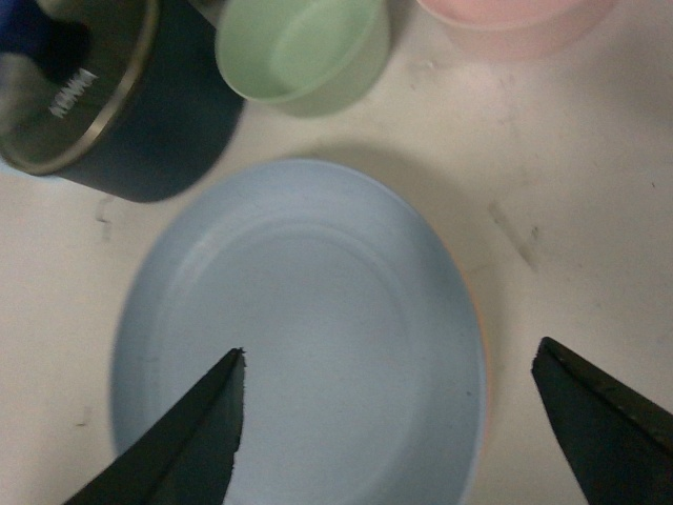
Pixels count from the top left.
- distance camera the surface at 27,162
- 26.1 cm, roughly.
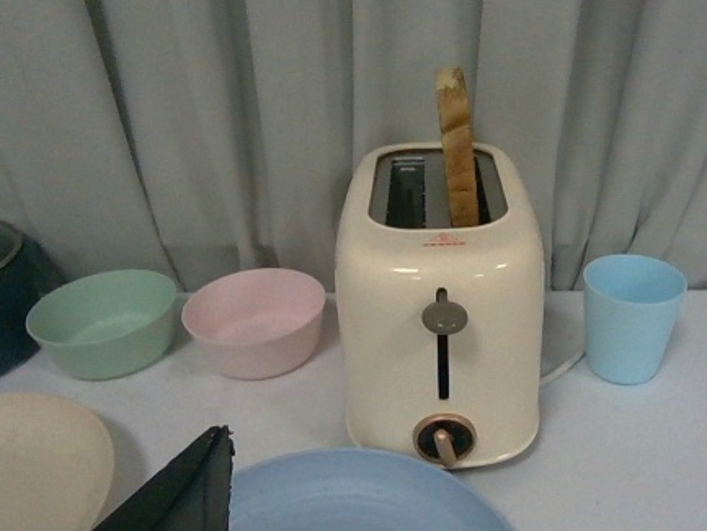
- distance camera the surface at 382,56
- 49.1 cm, roughly.
